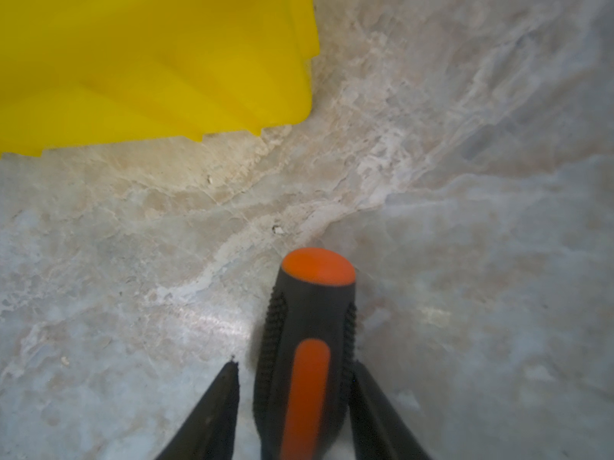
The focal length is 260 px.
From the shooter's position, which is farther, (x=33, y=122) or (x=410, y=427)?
(x=410, y=427)

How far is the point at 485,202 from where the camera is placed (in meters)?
0.088

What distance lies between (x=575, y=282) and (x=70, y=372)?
21.0 cm

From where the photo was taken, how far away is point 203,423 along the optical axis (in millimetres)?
65

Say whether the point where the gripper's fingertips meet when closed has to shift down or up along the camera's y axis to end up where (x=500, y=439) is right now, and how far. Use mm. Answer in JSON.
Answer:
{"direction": "down", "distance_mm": 19}

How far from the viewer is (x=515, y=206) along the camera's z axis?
3.43 inches

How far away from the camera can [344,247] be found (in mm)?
97

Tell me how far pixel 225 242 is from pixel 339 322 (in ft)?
0.179

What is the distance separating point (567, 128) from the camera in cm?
8.3

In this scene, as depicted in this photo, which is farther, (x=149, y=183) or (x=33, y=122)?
(x=149, y=183)

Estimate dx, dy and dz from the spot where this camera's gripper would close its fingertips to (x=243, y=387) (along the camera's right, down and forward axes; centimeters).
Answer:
(-2.2, 1.2, 1.4)

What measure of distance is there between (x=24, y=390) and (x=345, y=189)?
18.5 cm

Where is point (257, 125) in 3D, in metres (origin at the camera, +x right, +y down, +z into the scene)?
(-0.017, -0.034, 0.088)

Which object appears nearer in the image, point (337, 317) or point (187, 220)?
point (337, 317)

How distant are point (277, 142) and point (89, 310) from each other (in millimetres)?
114

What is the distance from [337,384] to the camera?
7.7cm

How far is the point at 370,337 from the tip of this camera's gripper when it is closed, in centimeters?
3.1

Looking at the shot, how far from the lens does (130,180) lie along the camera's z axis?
0.356 feet

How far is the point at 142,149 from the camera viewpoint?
0.106 m

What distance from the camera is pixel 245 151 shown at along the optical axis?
0.326 feet

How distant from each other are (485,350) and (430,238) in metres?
0.041

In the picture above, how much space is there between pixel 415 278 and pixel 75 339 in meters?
0.155

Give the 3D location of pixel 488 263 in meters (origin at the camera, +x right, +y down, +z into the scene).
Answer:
(0.061, 0.011, 0.090)

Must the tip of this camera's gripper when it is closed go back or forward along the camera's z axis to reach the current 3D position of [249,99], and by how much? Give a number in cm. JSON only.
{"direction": "back", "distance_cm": 2.5}

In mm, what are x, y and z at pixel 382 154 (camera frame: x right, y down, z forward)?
(26, -25, 92)
